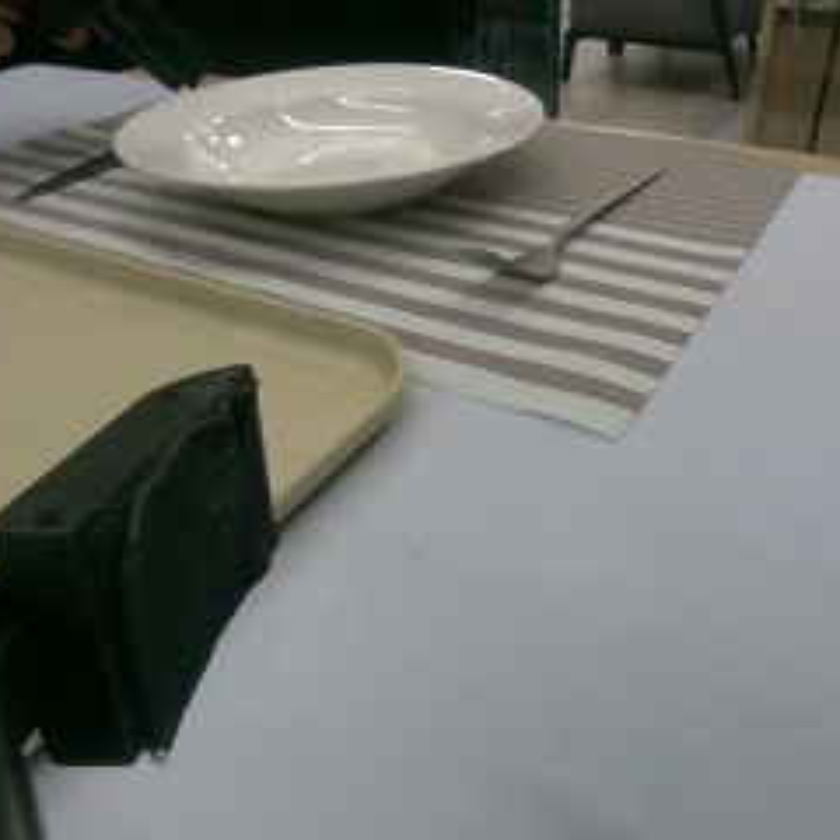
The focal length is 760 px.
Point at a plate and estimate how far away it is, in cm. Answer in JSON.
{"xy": [323, 141], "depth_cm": 44.2}
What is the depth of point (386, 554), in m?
0.20
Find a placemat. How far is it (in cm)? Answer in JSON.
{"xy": [561, 348], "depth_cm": 27.4}
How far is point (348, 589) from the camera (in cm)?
18.8
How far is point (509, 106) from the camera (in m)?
0.41
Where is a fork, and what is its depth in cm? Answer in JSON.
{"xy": [537, 264], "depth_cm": 32.6}
